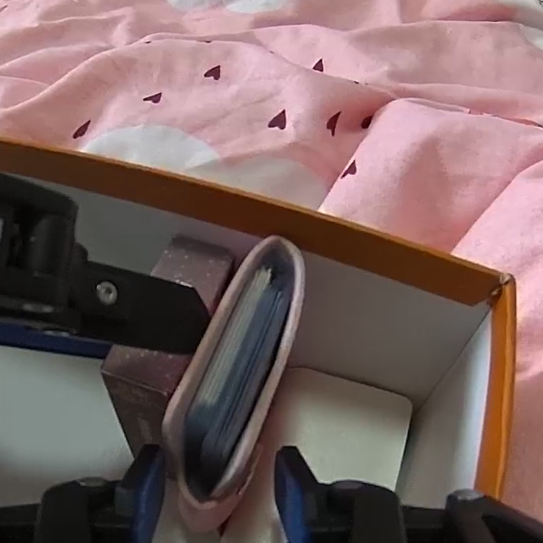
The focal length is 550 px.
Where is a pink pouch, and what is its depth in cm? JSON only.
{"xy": [238, 378], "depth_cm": 13.4}
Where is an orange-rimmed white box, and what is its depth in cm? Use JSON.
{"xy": [304, 216], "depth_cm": 16.0}
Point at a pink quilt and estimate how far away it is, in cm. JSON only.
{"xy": [451, 77], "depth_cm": 36.1}
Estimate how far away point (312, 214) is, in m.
0.16
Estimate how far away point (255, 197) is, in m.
0.16
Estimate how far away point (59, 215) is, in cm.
8.7
